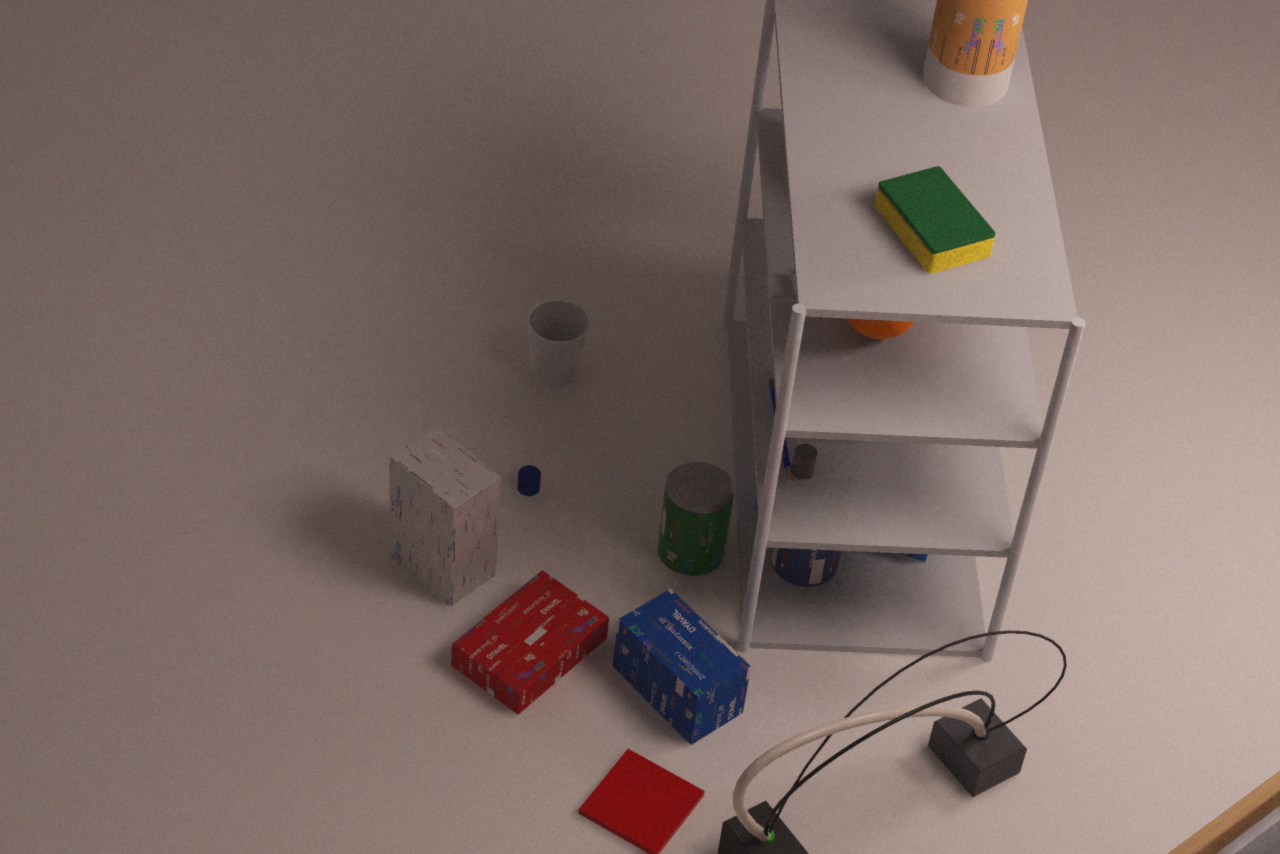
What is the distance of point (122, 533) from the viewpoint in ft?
9.036

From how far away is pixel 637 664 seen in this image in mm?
2630

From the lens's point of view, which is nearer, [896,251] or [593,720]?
[896,251]

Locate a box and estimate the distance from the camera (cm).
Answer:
(681, 666), 258.4 cm

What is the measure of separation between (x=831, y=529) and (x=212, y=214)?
95.8 cm

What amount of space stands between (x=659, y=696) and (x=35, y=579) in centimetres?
67.4

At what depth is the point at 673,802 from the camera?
2552 mm

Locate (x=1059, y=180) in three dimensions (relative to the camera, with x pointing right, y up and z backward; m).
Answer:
(0.541, 0.318, -3.294)

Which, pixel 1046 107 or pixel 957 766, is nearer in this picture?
pixel 957 766

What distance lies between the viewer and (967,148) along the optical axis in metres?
2.539

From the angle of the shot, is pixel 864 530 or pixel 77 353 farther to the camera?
pixel 77 353

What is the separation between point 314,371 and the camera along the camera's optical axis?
2.948 meters

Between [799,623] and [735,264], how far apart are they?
0.475 meters

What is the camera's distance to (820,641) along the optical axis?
106.71 inches

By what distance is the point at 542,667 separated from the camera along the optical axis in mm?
2622

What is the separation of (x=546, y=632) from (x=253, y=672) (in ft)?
1.000

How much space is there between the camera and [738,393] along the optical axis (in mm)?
2962

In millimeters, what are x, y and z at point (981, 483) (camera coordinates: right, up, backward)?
(356, -59, -2667)
